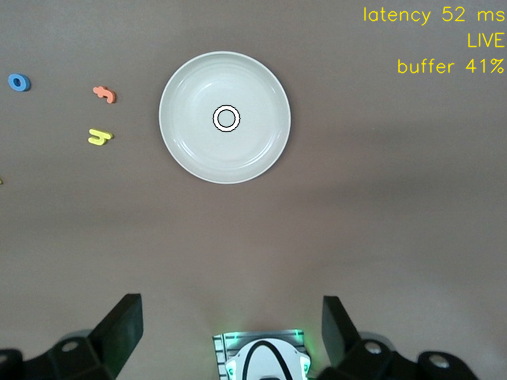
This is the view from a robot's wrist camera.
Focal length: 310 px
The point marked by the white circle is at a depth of 48.3 centimeters.
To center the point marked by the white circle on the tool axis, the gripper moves 3.2 centimeters to the left and 13.7 centimeters up.
